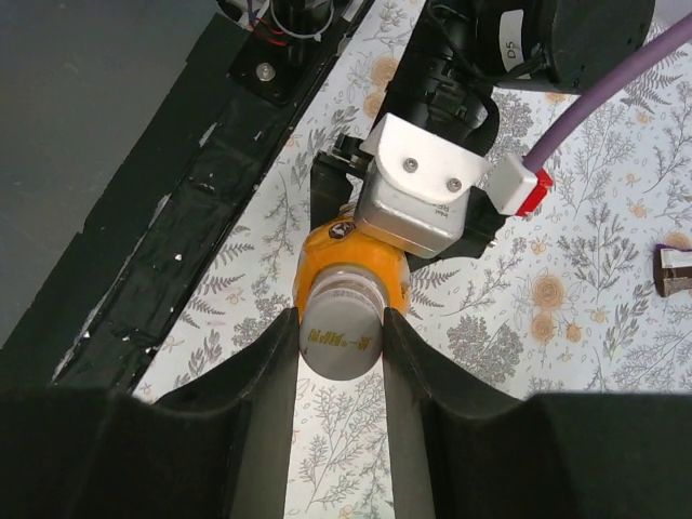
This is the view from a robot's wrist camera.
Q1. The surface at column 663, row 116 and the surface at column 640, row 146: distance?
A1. Straight-line distance, the surface at column 663, row 116 to the surface at column 640, row 146: 5.3 centimeters.

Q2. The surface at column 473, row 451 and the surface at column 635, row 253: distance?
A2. Straight-line distance, the surface at column 473, row 451 to the surface at column 635, row 253: 55.9 centimeters.

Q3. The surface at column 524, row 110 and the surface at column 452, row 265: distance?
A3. Straight-line distance, the surface at column 524, row 110 to the surface at column 452, row 265: 20.4 centimeters.

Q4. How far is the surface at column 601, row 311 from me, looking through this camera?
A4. Relative to the camera, the surface at column 601, row 311 sits at a depth of 48.9 centimeters.

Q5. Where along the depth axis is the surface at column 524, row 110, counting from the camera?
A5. Measured from the camera, the surface at column 524, row 110 is 49.2 centimeters away.

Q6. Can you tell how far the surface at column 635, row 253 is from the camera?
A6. Seen from the camera, the surface at column 635, row 253 lies at a depth of 50.1 centimeters.

